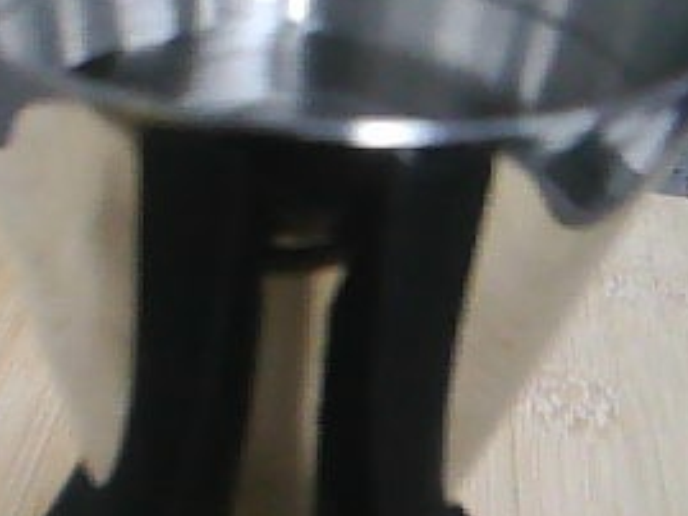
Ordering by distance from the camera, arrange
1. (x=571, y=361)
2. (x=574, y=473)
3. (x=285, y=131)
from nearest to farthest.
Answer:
(x=285, y=131)
(x=574, y=473)
(x=571, y=361)

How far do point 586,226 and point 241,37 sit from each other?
0.117 ft

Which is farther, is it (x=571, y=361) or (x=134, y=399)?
(x=571, y=361)

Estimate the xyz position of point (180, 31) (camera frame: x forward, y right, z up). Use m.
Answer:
(0.087, -0.011, 0.016)

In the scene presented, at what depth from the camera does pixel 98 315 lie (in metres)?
0.06

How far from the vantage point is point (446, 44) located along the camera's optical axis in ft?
0.28

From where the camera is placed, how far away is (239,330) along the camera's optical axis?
0.190ft

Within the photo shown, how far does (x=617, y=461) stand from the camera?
0.772 ft

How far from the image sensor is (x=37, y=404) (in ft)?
0.73

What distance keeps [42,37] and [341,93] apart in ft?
0.07

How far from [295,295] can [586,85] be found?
0.03m

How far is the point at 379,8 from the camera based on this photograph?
0.09 m

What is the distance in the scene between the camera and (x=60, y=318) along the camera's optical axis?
6.7 cm

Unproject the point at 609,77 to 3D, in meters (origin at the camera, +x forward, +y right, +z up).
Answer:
(0.077, 0.016, 0.011)

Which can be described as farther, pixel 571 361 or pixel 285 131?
pixel 571 361

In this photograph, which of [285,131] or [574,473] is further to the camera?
[574,473]

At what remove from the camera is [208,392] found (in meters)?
0.06

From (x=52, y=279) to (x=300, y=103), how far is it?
0.03 metres

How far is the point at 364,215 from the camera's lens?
2.07 inches

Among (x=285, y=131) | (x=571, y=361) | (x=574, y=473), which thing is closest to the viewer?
(x=285, y=131)

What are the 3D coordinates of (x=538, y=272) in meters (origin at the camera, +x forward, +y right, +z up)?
(0.062, 0.009, -0.001)

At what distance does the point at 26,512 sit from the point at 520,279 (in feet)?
0.52
